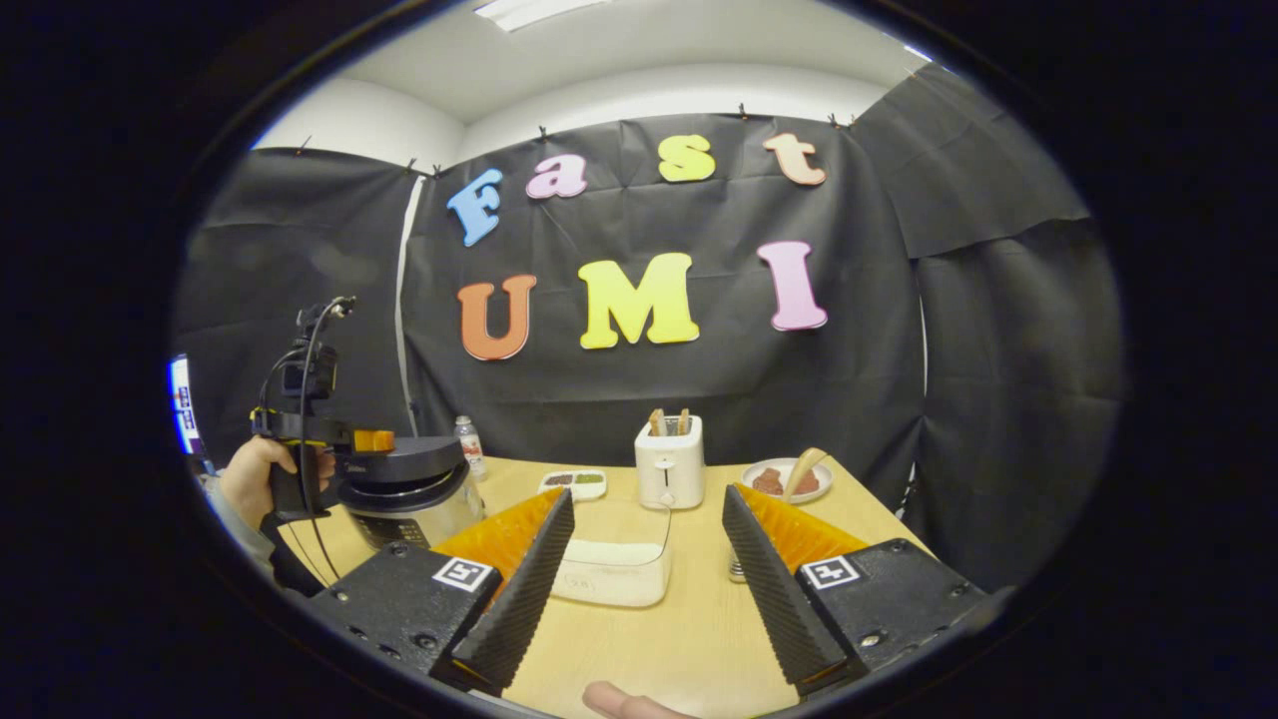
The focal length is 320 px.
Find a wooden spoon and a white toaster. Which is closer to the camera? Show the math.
Wooden spoon: at (814, 455), depth ≈ 37.6 cm
White toaster: at (667, 455), depth ≈ 56.0 cm
Depths: 37.6 < 56.0
Answer: wooden spoon
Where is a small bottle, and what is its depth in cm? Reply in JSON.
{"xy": [467, 435], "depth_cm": 68.6}
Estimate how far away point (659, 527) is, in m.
0.500
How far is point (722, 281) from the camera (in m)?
0.880
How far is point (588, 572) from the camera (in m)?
0.296
